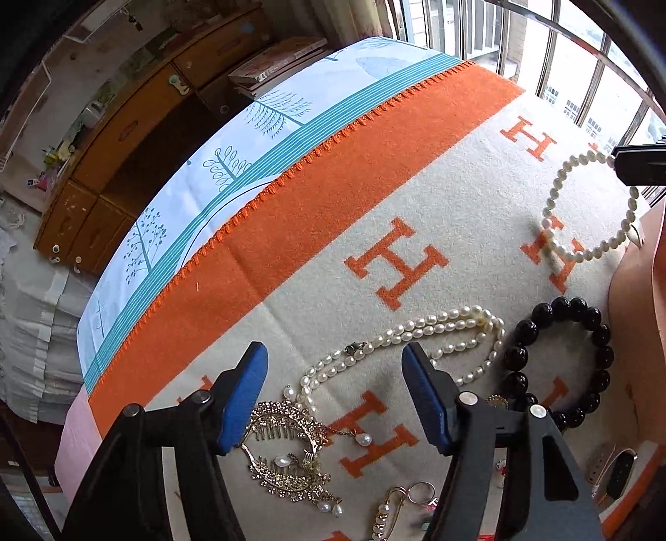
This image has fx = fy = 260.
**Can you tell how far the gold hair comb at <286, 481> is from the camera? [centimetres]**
13.1 centimetres

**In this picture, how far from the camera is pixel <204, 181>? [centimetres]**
22.5 centimetres

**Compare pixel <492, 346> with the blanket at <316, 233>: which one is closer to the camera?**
Pixel <492, 346>

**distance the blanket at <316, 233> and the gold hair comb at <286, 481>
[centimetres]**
17.2 centimetres

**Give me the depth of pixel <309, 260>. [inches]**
6.6 inches

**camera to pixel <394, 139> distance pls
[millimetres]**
176 millimetres

